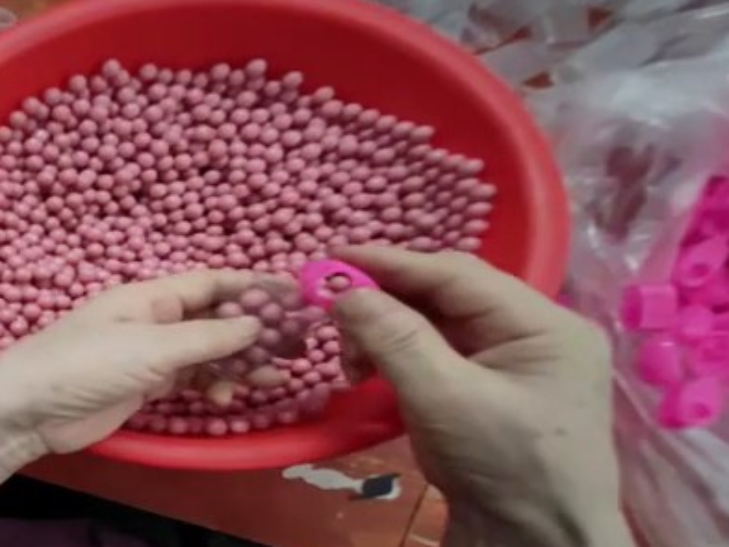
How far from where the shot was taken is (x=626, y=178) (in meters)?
0.552

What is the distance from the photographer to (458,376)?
0.241 m

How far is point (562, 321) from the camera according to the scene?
25.8cm

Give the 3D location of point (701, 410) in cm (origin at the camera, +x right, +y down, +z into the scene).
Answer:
(17.1, 11.0, 46.2)

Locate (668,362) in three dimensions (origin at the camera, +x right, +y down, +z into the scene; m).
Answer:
(0.157, 0.076, 0.474)

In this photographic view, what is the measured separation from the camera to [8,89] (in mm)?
323

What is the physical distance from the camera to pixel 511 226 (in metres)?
0.396

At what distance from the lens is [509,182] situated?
1.317ft

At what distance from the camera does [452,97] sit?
411 millimetres

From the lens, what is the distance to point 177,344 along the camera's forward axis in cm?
22.2

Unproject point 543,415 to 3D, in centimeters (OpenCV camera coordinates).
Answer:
(5.5, 6.1, 23.9)

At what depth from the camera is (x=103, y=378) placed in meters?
0.198
